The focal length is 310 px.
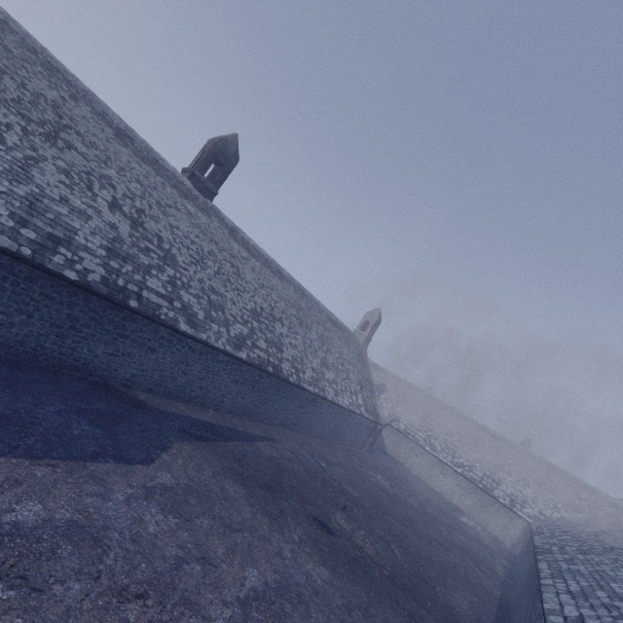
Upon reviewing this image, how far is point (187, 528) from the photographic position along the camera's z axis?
23.8ft

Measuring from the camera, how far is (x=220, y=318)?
48.8ft

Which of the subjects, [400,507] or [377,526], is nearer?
[377,526]

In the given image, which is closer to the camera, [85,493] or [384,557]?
[85,493]

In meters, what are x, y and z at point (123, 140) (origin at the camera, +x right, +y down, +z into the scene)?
(-8.42, -7.64, 13.93)

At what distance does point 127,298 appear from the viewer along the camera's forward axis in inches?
426

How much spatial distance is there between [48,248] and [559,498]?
4312 cm

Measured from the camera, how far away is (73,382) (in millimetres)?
10086

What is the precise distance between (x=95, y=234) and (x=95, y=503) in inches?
332

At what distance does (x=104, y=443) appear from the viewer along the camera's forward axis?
8.25 meters

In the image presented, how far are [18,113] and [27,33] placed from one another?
421 cm

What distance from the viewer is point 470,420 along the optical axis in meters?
39.5

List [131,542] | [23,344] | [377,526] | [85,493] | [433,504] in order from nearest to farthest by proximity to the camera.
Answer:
[131,542]
[85,493]
[23,344]
[377,526]
[433,504]

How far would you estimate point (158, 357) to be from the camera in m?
12.3

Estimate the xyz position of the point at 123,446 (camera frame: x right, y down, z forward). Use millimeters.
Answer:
(-5197, 3719, 8594)

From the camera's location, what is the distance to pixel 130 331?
11.3m

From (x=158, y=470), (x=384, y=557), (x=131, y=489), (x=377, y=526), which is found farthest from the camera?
(x=377, y=526)

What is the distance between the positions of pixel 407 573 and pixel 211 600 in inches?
356

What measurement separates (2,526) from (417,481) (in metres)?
32.9

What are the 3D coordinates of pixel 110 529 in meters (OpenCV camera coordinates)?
(-3.90, 4.23, 6.05)

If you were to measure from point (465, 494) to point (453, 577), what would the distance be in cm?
2089

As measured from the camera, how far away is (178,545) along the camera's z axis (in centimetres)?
665

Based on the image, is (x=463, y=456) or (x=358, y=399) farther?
(x=463, y=456)
